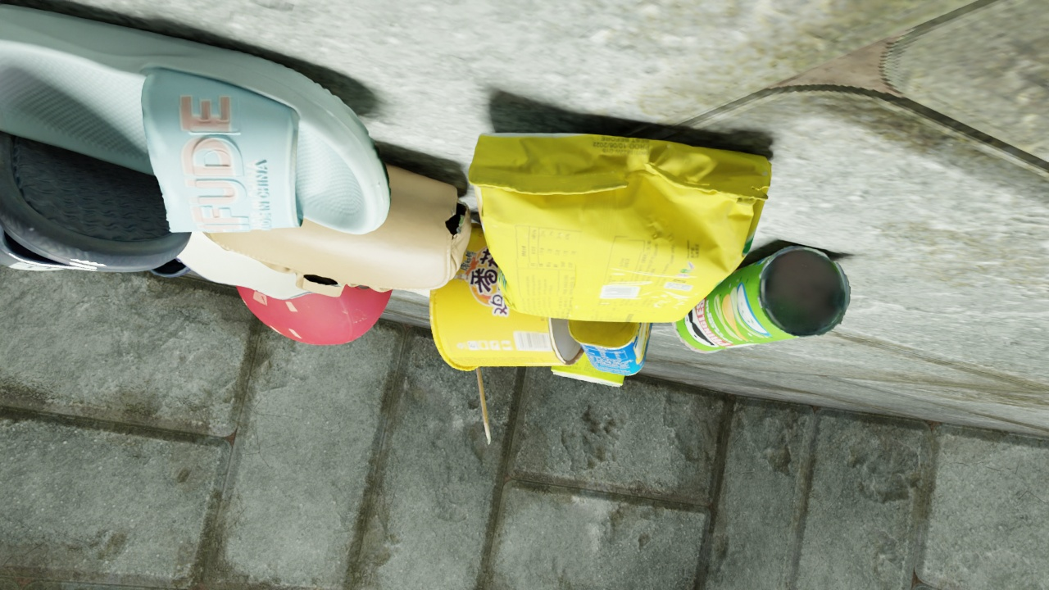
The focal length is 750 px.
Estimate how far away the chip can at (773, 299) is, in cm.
66.3
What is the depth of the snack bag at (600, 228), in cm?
48.2
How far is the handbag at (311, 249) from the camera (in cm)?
55.4
